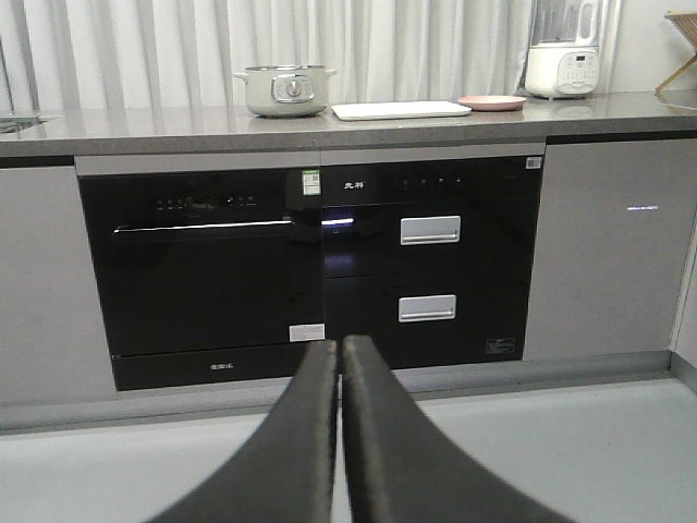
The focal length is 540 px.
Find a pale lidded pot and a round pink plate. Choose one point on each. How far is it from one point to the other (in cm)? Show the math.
Pale lidded pot: at (284, 90), depth ≈ 149.0 cm
Round pink plate: at (492, 104), depth ≈ 156.9 cm
Offset across the image ≈ 59.4 cm
Depth offset = 156.9 − 149.0 = 7.9 cm
Total distance = √(offset across the image² + depth offset²) = √(59.4² + 7.9²) = 59.9 cm
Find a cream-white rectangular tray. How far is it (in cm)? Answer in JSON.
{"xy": [401, 110], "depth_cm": 159.1}
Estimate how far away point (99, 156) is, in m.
1.298
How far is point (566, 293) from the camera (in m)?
1.575
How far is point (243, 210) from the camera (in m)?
1.389
